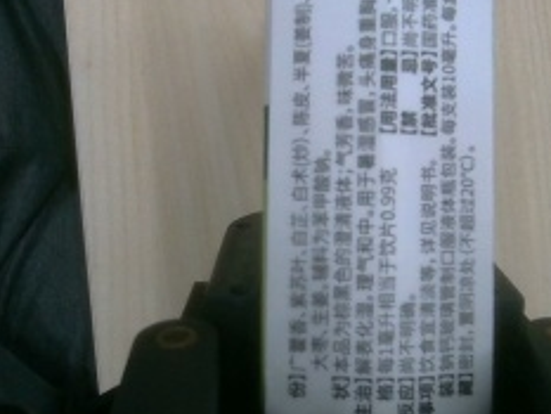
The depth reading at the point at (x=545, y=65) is 16.3 cm.
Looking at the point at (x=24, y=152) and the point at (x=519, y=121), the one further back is the point at (x=24, y=152).
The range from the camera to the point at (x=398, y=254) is 6.7 cm.
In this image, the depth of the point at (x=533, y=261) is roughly 16.2 cm.
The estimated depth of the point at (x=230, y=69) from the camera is 15.9 cm.
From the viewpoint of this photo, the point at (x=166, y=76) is 15.8 cm away.
